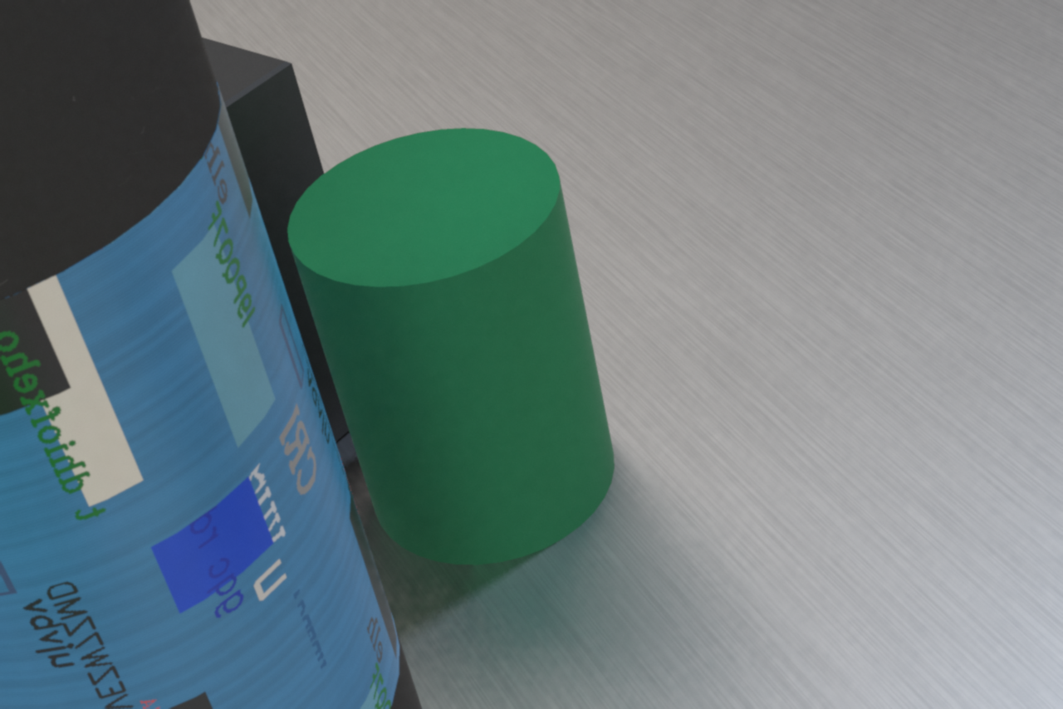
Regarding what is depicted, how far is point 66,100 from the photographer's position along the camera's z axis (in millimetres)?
202

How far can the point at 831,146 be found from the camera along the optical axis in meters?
0.475

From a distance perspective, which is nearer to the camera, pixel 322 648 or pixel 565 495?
pixel 322 648

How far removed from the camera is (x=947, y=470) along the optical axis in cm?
37.0

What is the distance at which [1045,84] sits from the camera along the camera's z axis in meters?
0.481

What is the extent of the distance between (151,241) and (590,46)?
342mm

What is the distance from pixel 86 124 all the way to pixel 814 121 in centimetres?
31.3

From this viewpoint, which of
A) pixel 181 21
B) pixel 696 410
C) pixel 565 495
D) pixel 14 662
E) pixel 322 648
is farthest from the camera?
pixel 696 410

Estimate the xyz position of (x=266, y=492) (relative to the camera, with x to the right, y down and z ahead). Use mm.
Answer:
(-38, 20, 248)

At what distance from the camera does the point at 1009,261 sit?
422 mm

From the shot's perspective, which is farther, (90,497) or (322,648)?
(322,648)

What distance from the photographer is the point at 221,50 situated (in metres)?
0.375

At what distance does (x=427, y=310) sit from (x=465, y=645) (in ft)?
0.239

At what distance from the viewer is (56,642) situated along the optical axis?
0.239m

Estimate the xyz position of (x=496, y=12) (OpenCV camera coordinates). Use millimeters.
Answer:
(-12, -113, 573)

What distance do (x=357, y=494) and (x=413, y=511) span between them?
33 millimetres

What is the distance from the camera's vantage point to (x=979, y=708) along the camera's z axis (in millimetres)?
320

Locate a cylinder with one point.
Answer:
(458, 341)
